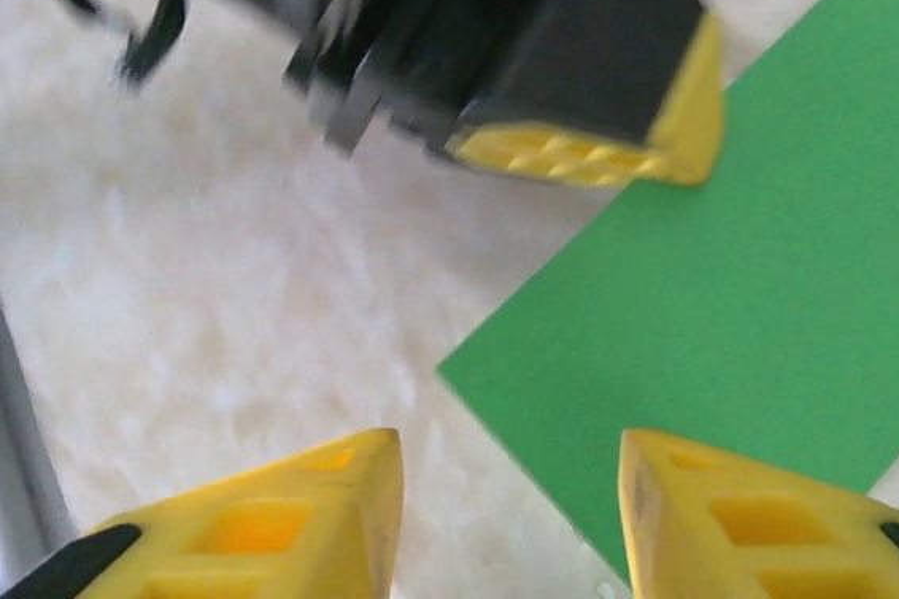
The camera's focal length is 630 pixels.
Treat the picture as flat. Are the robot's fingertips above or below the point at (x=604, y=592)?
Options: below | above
above
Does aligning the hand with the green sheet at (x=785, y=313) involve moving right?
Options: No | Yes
Yes
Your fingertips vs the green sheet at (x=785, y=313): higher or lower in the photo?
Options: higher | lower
lower
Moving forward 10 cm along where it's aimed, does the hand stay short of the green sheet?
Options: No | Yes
No
